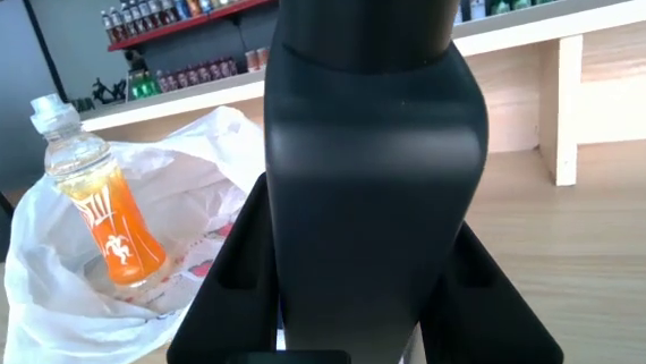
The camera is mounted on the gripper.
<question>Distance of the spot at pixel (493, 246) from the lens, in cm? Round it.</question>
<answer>about 36 centimetres</answer>
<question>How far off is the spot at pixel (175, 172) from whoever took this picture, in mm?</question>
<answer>about 506 millimetres</answer>
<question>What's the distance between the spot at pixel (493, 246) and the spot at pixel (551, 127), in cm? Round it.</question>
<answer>about 16 centimetres</answer>
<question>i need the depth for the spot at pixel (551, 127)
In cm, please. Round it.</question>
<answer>about 41 centimetres</answer>
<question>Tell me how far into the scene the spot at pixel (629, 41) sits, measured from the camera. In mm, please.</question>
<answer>about 400 millimetres</answer>
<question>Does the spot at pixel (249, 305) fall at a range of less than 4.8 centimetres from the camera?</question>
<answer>no</answer>
